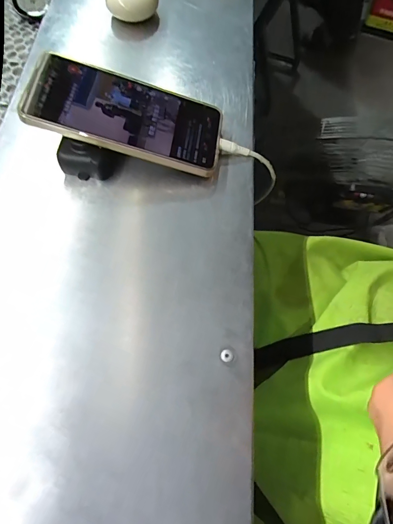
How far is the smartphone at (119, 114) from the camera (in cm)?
28.9
